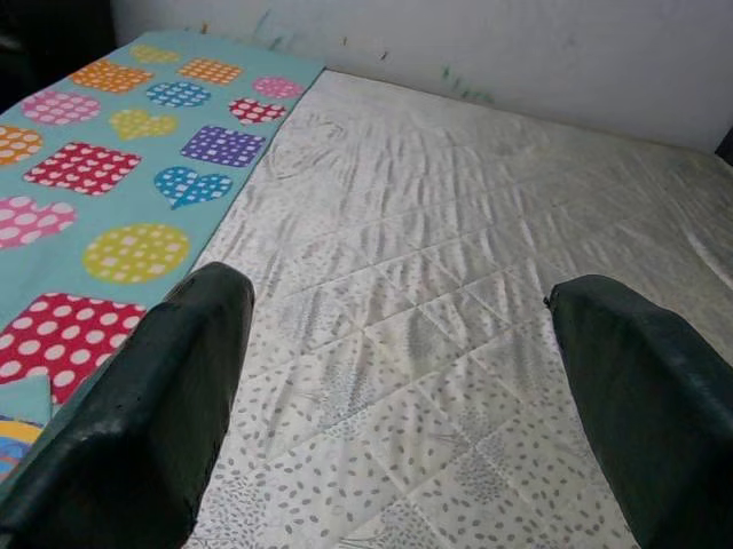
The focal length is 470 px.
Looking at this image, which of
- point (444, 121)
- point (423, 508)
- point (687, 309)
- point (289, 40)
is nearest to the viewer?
point (423, 508)

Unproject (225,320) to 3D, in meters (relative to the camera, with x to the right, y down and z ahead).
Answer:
(-0.025, 0.009, 0.082)

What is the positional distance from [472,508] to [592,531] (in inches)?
4.56

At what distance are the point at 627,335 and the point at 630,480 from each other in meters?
0.023

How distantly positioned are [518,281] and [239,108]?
0.681m

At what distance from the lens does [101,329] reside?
1.713 feet

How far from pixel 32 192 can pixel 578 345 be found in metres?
0.802

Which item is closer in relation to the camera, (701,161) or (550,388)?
(550,388)

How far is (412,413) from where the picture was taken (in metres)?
0.508

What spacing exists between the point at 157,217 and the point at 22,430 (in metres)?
0.347

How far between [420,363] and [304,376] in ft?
0.461

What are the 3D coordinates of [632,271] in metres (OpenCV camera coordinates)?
(0.457, 0.000, 0.808)

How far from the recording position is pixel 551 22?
3.939 feet

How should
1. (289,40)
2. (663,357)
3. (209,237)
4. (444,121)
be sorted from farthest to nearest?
(289,40) > (444,121) > (209,237) > (663,357)

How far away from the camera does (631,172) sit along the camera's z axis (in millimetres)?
1141

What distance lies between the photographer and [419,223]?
792 mm

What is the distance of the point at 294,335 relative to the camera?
22.13 inches

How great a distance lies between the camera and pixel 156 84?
1007 millimetres

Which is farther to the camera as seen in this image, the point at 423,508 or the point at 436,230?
the point at 436,230

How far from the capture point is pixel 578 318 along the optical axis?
0.093 metres

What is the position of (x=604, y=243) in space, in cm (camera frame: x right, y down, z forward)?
(43.4, -5.2, 86.0)

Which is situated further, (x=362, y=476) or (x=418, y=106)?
(x=418, y=106)

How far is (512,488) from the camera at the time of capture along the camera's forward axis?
461mm
